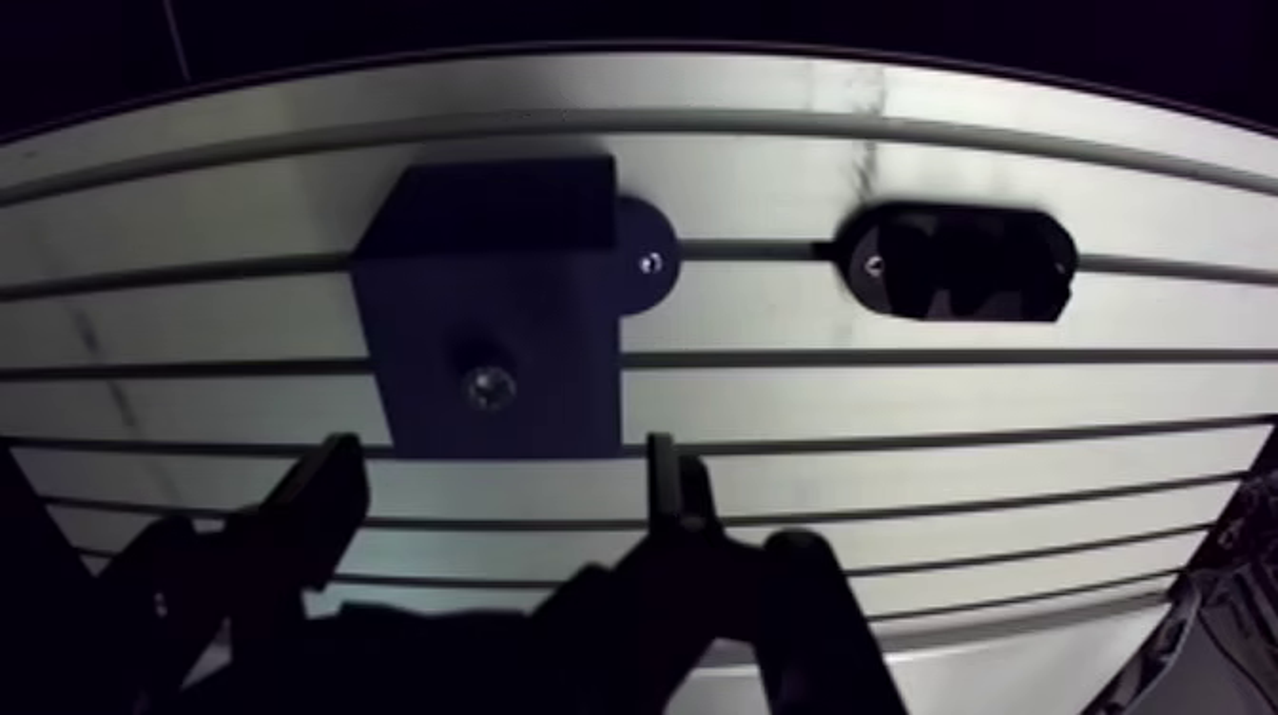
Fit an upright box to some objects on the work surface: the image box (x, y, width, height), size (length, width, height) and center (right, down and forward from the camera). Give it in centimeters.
1. black plastic bracket: [829, 203, 249, 118], [10.1, 3.8, 3.9], [12.3, -3.7, 24.8] cm

